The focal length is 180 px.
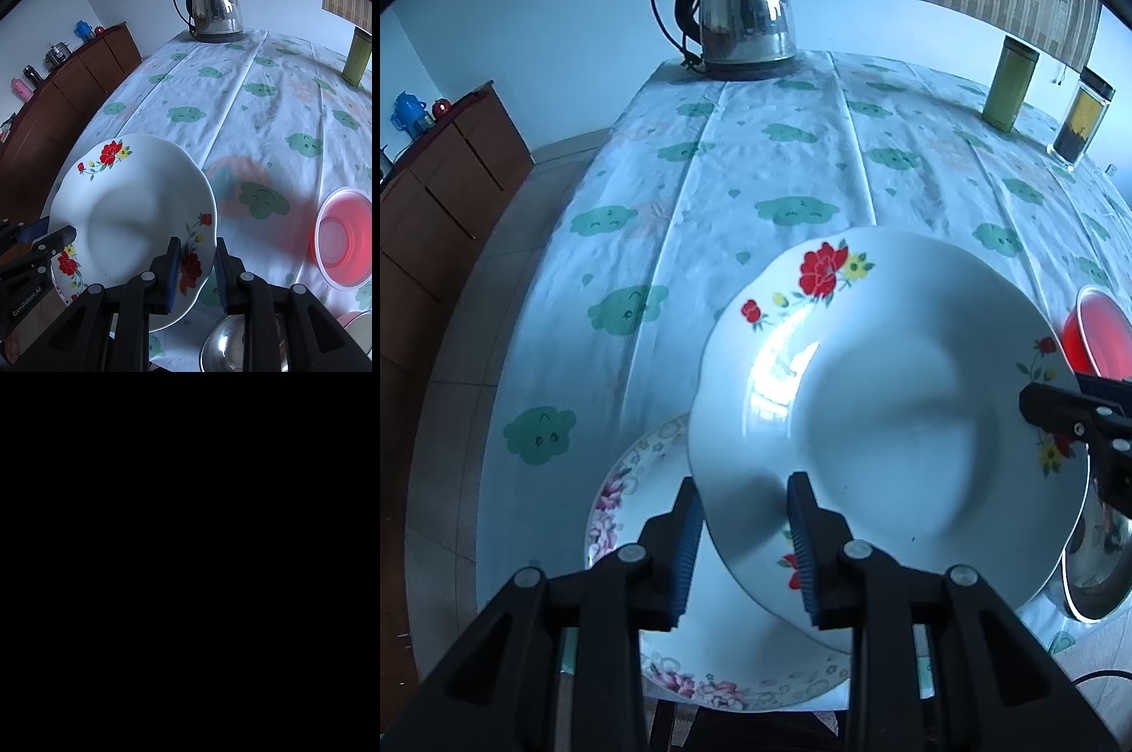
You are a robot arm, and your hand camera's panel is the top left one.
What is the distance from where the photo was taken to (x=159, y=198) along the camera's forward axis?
149mm

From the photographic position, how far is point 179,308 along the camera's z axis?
9.6cm

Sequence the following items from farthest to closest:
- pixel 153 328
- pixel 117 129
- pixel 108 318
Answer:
1. pixel 117 129
2. pixel 153 328
3. pixel 108 318

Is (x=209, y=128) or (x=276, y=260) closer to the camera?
(x=276, y=260)

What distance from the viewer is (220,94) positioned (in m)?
0.295

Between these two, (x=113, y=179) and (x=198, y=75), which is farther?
(x=198, y=75)

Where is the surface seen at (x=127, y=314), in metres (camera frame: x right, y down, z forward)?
(-0.023, 0.048, 0.050)

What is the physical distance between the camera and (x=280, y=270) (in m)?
0.166

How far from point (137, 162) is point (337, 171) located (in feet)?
0.891

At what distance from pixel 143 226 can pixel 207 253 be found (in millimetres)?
66

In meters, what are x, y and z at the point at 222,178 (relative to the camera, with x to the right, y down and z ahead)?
(0.047, -0.010, 0.228)

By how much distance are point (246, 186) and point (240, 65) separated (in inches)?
12.23

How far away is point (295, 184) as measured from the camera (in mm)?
200

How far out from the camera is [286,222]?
18.5 cm

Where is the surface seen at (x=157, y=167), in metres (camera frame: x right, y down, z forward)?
(-0.025, -0.016, 0.151)

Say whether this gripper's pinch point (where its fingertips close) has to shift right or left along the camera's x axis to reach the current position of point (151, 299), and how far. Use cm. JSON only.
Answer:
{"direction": "left", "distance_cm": 2.3}

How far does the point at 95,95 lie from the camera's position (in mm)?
1641

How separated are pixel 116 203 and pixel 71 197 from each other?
0.056 m

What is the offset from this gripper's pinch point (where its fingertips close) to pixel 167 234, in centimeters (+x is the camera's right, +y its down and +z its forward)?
(-2.2, -0.5, 1.1)

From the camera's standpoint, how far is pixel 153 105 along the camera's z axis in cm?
32.3

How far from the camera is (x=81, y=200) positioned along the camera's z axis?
0.162 meters

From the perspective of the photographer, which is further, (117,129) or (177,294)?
(117,129)

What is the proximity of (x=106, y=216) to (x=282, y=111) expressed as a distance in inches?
12.04

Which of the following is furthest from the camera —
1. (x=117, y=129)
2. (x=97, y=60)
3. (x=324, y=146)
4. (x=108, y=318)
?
(x=97, y=60)

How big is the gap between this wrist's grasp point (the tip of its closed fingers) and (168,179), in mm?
58

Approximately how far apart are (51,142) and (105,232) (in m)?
1.840

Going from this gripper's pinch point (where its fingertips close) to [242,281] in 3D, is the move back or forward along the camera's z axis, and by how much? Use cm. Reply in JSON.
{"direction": "back", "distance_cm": 5.7}
